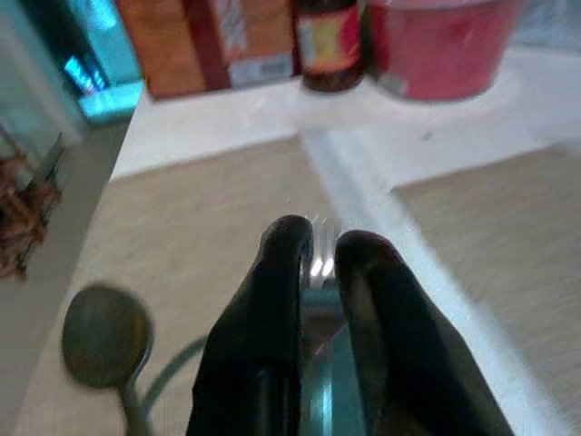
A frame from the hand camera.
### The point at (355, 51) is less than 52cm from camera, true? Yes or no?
yes

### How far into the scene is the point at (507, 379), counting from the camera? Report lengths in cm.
15.6cm

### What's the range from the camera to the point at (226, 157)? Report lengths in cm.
32.6cm

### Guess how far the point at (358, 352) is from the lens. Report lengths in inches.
3.0in

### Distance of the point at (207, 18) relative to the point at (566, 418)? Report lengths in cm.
37.9cm

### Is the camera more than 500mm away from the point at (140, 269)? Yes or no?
no

